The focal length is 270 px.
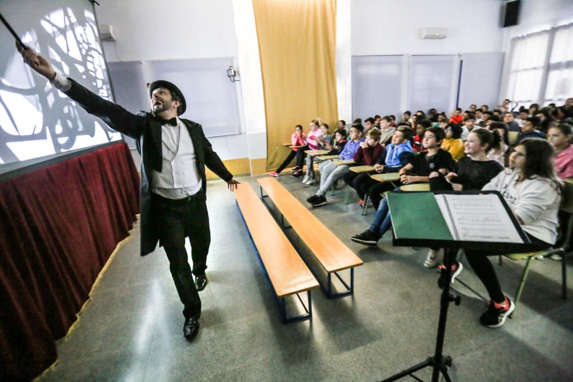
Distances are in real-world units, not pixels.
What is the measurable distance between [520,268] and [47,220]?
3458 mm

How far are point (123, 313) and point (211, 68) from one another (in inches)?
187

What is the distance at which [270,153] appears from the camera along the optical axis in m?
5.82

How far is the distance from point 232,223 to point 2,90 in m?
2.30

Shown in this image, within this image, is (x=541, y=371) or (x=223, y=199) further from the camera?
(x=223, y=199)

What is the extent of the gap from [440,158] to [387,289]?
1.45m

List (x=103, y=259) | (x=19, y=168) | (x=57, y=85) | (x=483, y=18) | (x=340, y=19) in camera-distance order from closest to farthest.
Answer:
(x=57, y=85), (x=19, y=168), (x=103, y=259), (x=340, y=19), (x=483, y=18)

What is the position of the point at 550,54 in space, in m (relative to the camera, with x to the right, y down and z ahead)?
(6.39, -3.30, 6.48)

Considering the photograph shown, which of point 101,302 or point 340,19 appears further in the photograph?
point 340,19

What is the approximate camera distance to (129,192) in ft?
11.7

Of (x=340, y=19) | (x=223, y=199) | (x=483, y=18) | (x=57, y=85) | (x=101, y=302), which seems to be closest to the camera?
(x=57, y=85)

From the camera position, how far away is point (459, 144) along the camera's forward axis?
3.51 metres

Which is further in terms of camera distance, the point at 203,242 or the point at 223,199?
the point at 223,199

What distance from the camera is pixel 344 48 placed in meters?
5.75

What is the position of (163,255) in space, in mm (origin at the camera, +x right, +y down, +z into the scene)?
(-1240, 653, 2699)

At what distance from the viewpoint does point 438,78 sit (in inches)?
271

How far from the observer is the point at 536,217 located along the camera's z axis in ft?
5.26

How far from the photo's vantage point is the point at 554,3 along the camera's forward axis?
6191 millimetres

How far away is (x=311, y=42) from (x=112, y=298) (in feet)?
18.0

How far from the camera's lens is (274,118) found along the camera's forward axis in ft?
18.5

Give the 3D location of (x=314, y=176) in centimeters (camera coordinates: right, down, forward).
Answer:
(52, -27, 504)

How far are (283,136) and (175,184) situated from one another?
4430 millimetres

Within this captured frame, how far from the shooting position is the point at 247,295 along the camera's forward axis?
2037 millimetres
